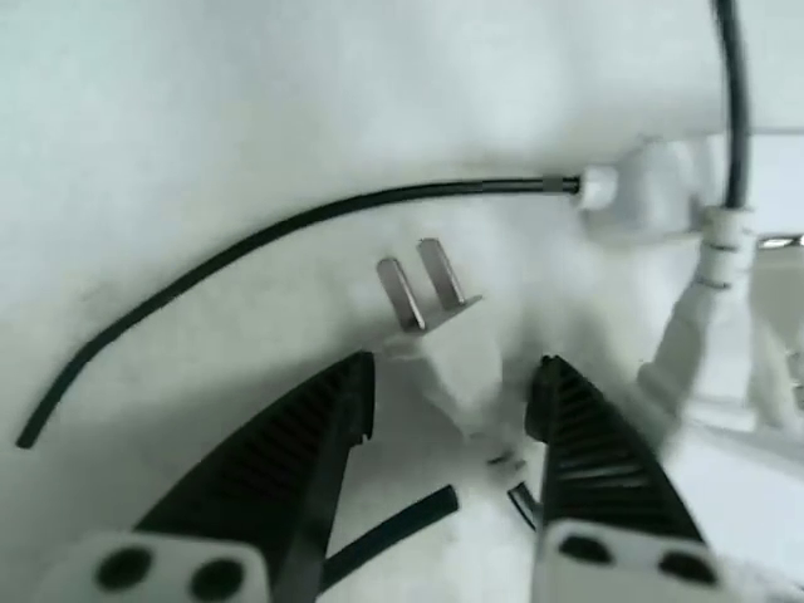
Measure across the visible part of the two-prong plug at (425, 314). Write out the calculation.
Physical size ≈ 4.2 cm
Edge pixels: (383, 258), (495, 407)
Apparent size = √((495 - 383)² + (407 - 258)²) = 186 px
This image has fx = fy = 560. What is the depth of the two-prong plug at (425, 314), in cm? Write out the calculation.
Distance = focal length · physical size / apparent size = 560 · 4.2 / 186 = 12.6 cm
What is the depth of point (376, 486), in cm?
12.3
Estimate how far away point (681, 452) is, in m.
0.103
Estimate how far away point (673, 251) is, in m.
0.139
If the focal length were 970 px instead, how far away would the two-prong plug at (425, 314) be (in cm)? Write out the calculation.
Distance = focal length · physical size / apparent size = 970 · 4.2 / 186 = 21.9 cm
